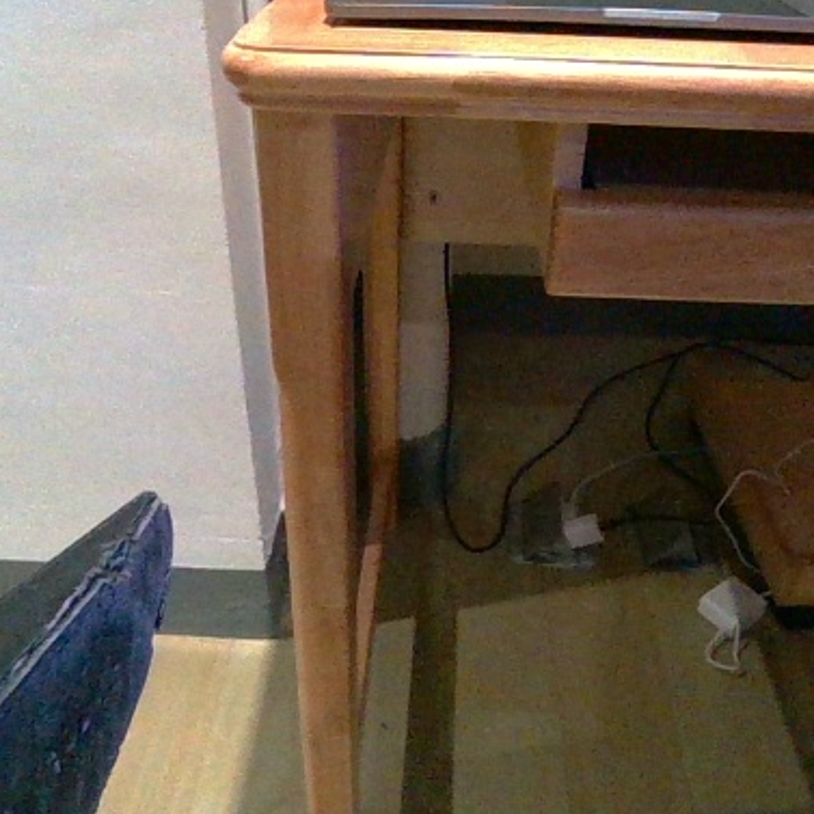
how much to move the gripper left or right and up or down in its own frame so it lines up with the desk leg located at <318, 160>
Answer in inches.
Left 2.3 in; down 1.8 in
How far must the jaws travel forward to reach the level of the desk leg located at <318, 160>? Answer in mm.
Approx. 290 mm
